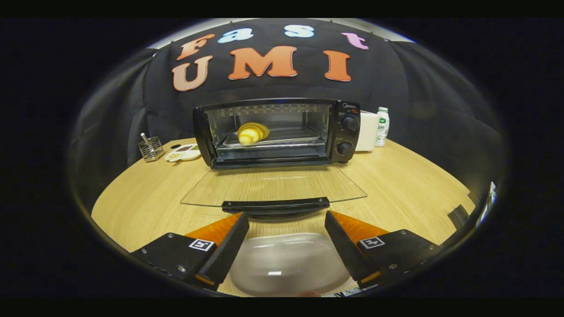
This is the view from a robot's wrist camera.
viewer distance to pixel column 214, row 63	603 mm
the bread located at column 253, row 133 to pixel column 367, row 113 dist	349 mm
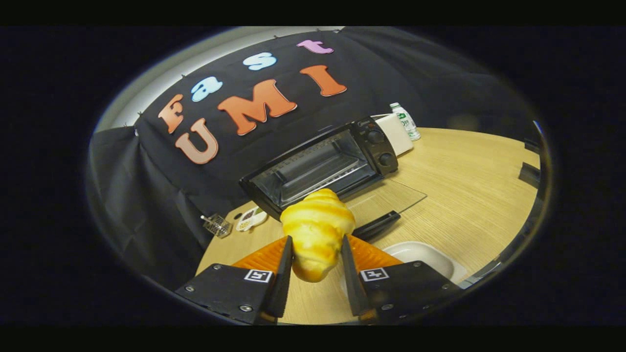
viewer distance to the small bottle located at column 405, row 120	502 mm
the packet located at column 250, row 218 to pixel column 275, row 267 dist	509 mm
